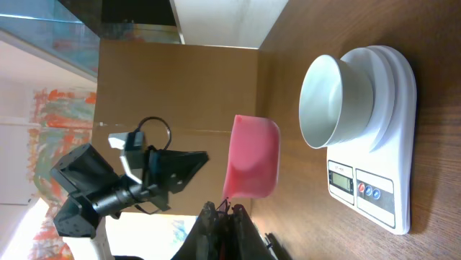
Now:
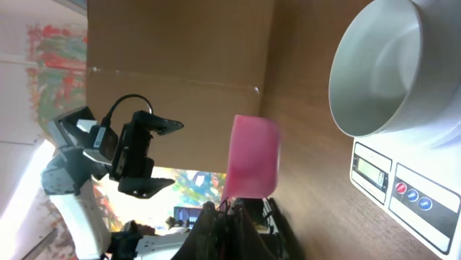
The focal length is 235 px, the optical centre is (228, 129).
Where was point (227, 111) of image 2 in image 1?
[223, 155]
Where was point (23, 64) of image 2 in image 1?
[26, 126]
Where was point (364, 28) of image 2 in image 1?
[316, 75]
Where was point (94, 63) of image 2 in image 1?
[100, 118]
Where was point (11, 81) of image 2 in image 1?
[12, 143]
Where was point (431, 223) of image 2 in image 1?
[382, 207]
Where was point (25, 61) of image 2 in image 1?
[29, 122]
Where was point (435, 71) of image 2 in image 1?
[354, 97]
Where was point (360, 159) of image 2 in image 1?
[333, 173]
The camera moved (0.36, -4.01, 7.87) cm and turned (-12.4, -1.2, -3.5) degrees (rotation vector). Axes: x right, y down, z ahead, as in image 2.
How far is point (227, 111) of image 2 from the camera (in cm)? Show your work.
In image 1: (223, 155)
Lens distortion: small
With the camera's turn undone = (223, 155) rotated by (12.4, 1.2, 3.5) degrees = (228, 104)
Shift in y = 104 - 111 = -7 px, too small to triangulate
Depth: about 104.6 cm
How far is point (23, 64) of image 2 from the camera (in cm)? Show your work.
In image 1: (26, 126)
Lens distortion: small
With the camera's turn undone = (26, 126) rotated by (12.4, 1.2, 3.5) degrees = (30, 62)
Shift in x = 30 - 23 = 7 px, too small to triangulate
Depth: about 239.4 cm
